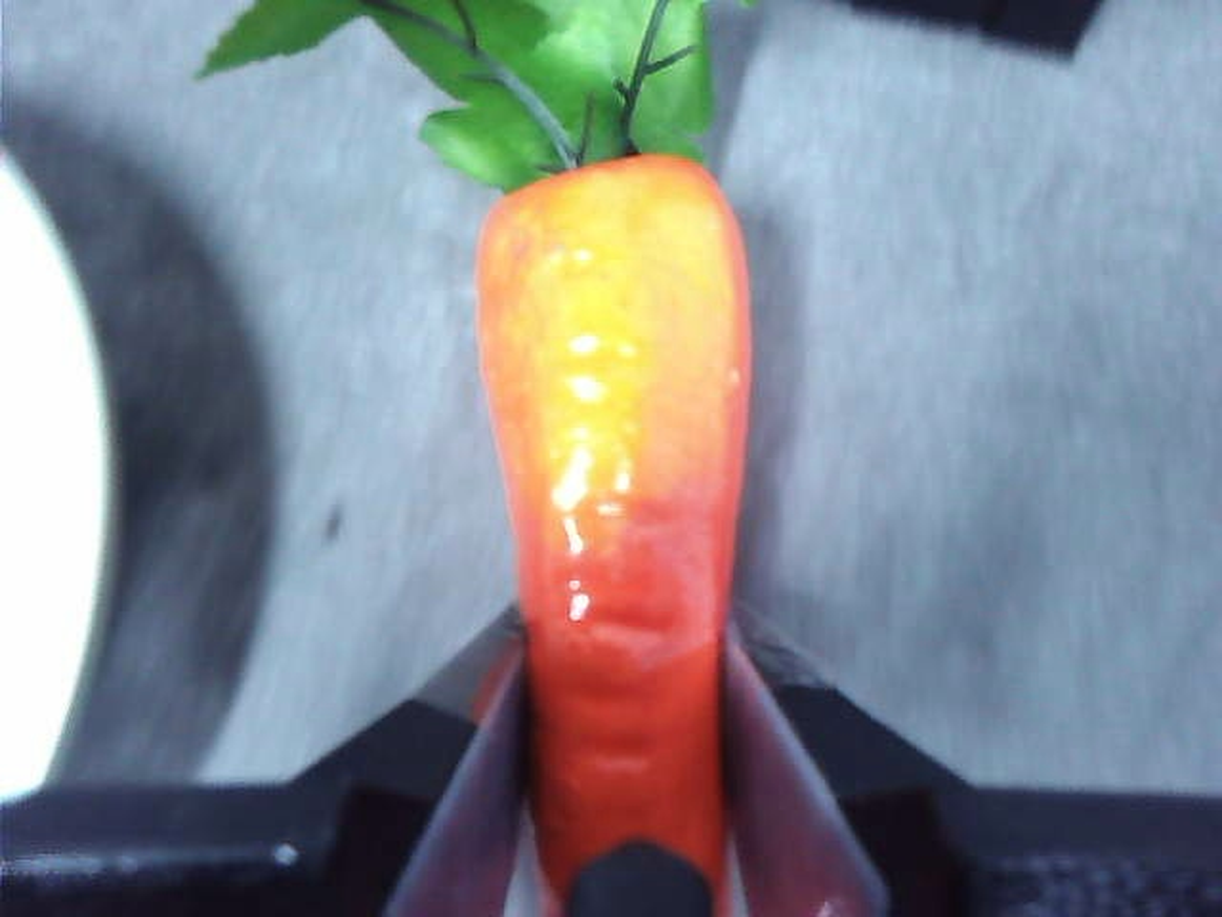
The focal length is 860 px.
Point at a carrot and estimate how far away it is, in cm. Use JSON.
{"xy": [613, 266], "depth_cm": 11.1}
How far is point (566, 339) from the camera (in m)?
0.111
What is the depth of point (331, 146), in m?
0.164
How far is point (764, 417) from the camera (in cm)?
14.5
